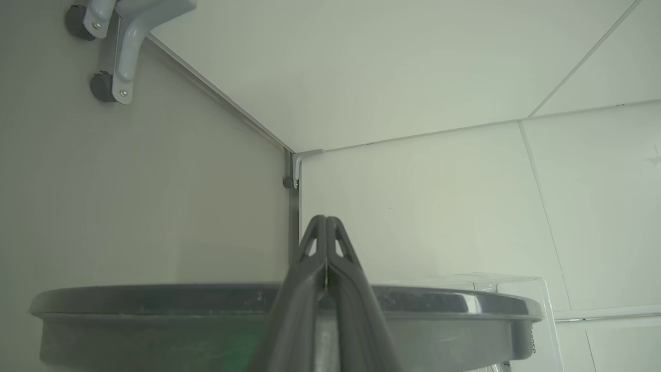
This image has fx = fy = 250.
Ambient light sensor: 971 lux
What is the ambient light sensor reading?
971 lux
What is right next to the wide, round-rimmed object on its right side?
a clear, see-through box-like object
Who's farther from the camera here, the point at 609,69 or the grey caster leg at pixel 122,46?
point at 609,69
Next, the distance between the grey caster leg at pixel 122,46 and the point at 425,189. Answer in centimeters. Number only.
96.8
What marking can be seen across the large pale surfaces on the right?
Thin, straight seam lines divide them into panels.
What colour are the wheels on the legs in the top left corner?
dark grey or black
